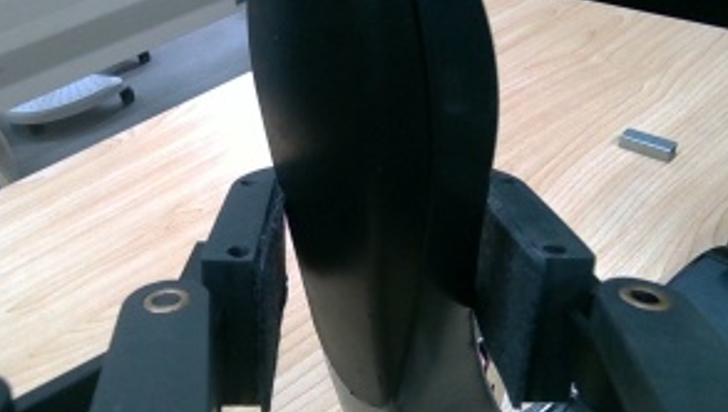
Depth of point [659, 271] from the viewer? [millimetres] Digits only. 327
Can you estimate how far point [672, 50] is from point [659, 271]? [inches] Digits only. 10.7
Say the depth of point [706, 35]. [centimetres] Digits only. 51.4
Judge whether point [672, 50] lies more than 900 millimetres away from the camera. No.
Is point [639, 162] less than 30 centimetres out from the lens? No.
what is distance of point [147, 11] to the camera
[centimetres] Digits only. 139.4
